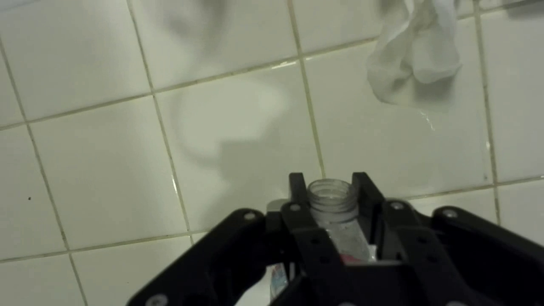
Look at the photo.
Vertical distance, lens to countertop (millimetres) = 222
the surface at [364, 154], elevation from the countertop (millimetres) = 0
